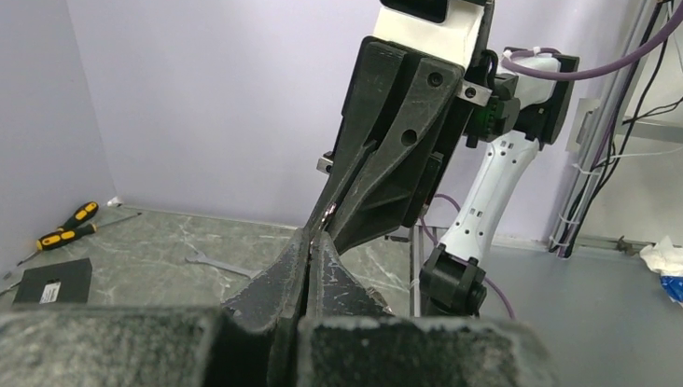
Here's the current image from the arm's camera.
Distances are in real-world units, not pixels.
The spot at pixel 534,218 from the spot at pixel 303,287, distance? It comes to 33.9 inches.
From where this photo was taken, how far away is the spot at pixel 583,51? I'd say 27.3 inches.
how far is the spot at pixel 583,51 from the spot at pixel 165,234 in real life approx 33.7 inches
Hey, which is nearer the camera, the spot at pixel 303,287 or the spot at pixel 534,218? The spot at pixel 303,287, by the look of it.
From the camera, how far is the spot at pixel 637,199? Around 37.6 inches.
Depth reading at the spot at pixel 620,247? The depth is 33.7 inches.
Are the camera and the spot at pixel 169,138 less than 10 inches apart? Write 1 for yes and 0 for no. 0
